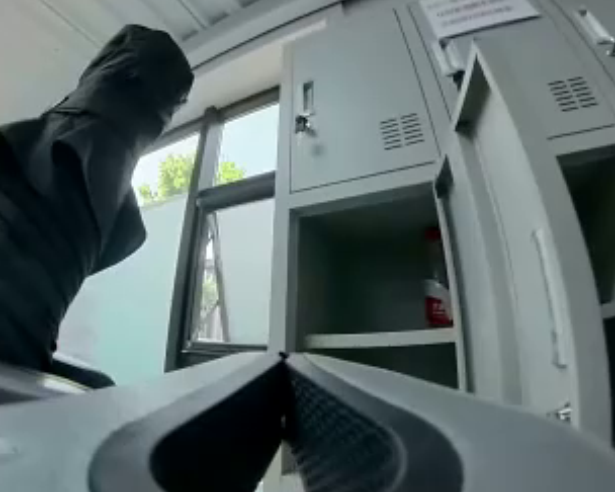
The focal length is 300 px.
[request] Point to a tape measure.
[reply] Not in the image
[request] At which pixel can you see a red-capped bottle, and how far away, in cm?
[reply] <437, 296>, 59.0 cm
